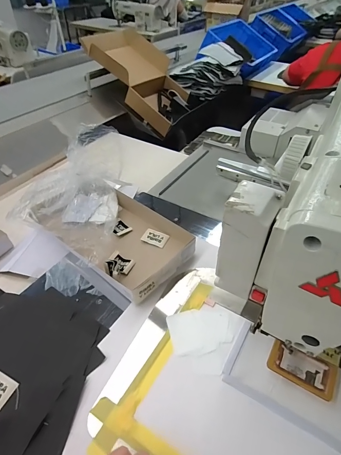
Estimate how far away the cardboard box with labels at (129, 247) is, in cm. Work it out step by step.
Edge pixels: (93, 286), (164, 217)
Physical size ≈ 18.8 cm
Size in pixels = √((164 - 93)² + (286 - 217)²) = 99 px
Focal length ≈ 290 px
Distance = focal length · physical size / size in pixels = 290 · 18.8 / 99 = 55.1 cm
